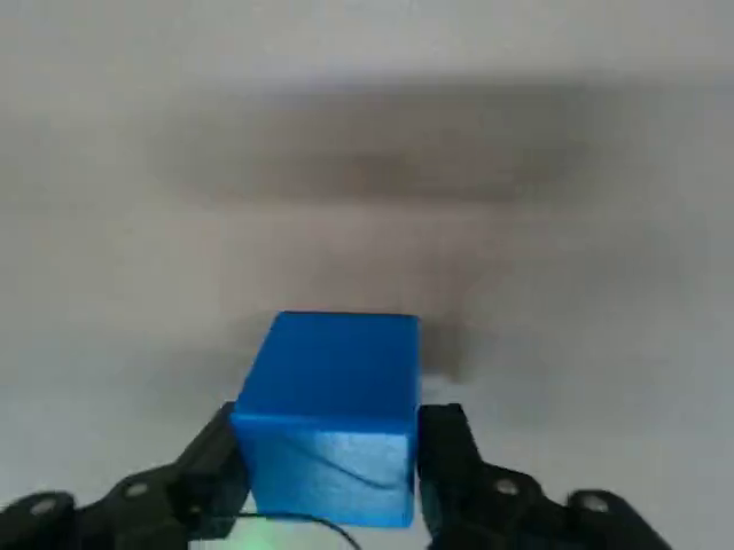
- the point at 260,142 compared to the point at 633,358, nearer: point at 260,142
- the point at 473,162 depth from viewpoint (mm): 128
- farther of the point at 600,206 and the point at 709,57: point at 600,206
